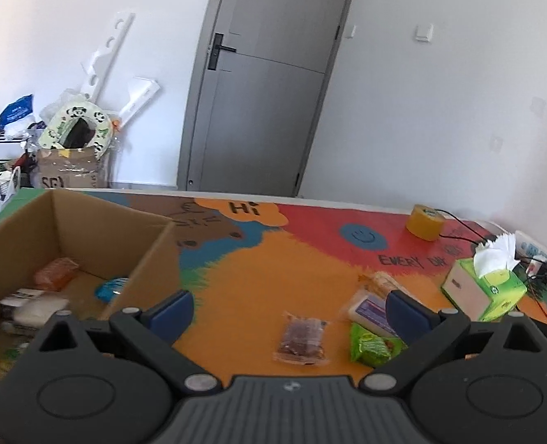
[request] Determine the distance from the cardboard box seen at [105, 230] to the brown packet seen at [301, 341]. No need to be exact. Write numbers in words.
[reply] two hundred seventeen millimetres
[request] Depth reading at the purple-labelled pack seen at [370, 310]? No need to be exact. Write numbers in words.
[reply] three hundred twenty-five millimetres
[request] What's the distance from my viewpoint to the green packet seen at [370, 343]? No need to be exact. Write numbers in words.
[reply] two hundred seventy-nine millimetres
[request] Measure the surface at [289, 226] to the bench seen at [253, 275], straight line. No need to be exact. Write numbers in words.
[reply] one hundred fifty-four millimetres
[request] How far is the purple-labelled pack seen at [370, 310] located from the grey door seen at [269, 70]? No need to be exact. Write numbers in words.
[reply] one thousand seven hundred fifty-two millimetres
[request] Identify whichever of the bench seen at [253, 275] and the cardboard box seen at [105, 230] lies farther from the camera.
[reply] the bench
